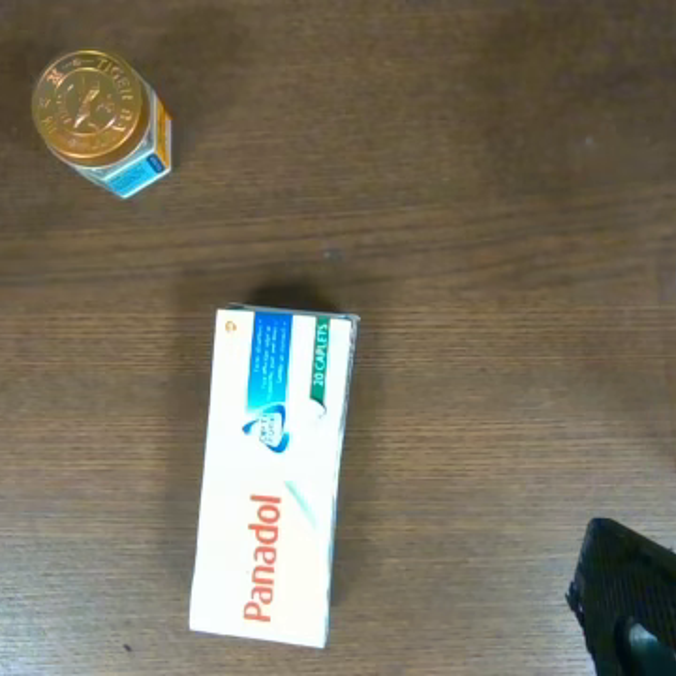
> A card covers exactly one half of the image, left or right. Which half must it be if the gold lid is showing?
Right
> If I poke the gold lid on its right side, will it slide toward the centre of the photo?
No
